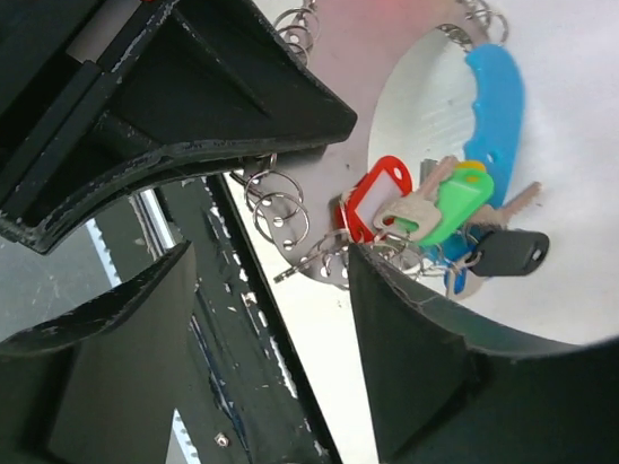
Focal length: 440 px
**Question:** Which border of the image, right or left, is nearer to the green tag near x=469, y=189?
[A] left
[B] right
**Answer:** [B] right

**Question:** From the wrist camera's view, if the gripper slides right, is it moving toward or away from the black tag near x=511, y=253?
[A] away from
[B] toward
**Answer:** [B] toward

